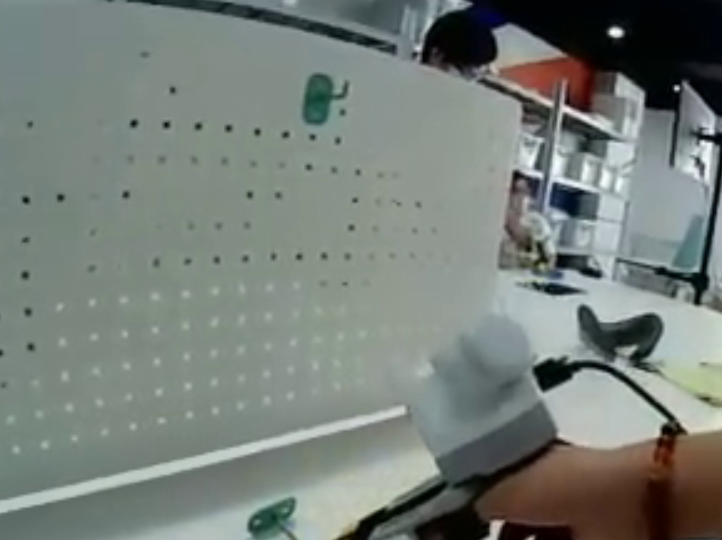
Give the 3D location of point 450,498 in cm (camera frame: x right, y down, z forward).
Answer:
(4.3, 11.4, 24.4)

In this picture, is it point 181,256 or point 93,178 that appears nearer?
point 93,178

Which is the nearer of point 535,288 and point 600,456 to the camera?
point 600,456

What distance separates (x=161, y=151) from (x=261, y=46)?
11.4cm

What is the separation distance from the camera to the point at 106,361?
372 mm

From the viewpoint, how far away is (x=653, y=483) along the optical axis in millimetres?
202

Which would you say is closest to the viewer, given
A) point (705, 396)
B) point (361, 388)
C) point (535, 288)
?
point (361, 388)

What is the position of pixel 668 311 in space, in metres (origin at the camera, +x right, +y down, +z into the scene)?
(0.968, 0.101, 1.475)

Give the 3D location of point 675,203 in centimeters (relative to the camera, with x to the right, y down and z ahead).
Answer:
(317.4, -81.7, 475.2)

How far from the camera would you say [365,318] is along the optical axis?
0.522 m

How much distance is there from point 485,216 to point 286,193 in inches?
10.09

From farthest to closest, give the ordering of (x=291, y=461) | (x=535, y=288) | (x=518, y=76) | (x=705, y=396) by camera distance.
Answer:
(x=518, y=76), (x=535, y=288), (x=705, y=396), (x=291, y=461)

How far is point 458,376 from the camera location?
24.7cm

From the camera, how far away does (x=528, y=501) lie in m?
0.232

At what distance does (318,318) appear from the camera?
48.7 centimetres

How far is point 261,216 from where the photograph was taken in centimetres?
43.3

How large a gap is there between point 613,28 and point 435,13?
2.287 meters

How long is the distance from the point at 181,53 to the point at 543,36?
489.7 cm

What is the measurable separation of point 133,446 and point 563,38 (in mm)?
5134

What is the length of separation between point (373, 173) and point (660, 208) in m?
5.303

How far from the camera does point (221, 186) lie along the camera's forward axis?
16.01 inches

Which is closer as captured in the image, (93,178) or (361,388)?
(93,178)

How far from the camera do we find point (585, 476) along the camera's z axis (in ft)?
0.732
